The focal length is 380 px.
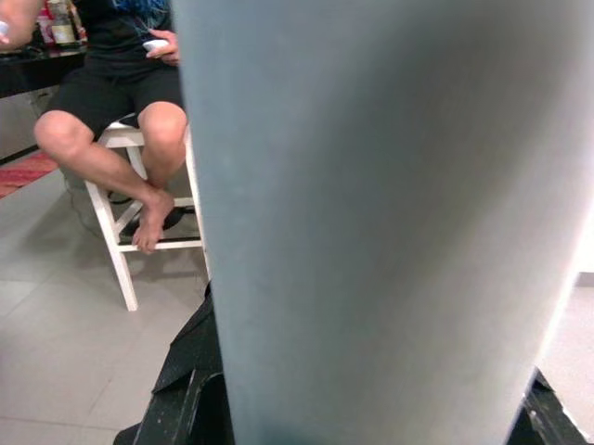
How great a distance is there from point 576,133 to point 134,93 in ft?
3.67

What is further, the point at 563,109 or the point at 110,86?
the point at 110,86

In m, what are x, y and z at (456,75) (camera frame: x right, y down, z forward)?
(0.020, -0.018, 0.048)

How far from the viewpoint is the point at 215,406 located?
64 mm

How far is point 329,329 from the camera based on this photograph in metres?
0.06

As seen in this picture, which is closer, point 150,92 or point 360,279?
point 360,279

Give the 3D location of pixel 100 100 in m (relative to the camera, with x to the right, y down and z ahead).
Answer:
(-0.504, -0.307, 0.962)

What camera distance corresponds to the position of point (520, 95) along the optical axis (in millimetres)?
48

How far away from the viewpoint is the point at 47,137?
882 millimetres

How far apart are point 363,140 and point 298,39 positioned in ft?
0.05

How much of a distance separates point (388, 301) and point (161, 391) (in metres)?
0.04

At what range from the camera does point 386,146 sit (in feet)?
0.16

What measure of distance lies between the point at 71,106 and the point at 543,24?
1.08 meters

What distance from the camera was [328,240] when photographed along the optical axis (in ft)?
0.17

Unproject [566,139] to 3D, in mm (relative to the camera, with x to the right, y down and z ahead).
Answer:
(36, -11, 50)

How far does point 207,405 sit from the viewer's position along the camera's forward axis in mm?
63

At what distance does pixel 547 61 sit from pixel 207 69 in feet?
0.15

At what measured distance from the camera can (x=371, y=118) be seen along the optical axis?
0.05m

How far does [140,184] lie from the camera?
3.449 ft

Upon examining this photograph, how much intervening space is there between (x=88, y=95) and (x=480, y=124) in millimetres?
1100

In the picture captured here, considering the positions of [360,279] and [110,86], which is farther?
[110,86]
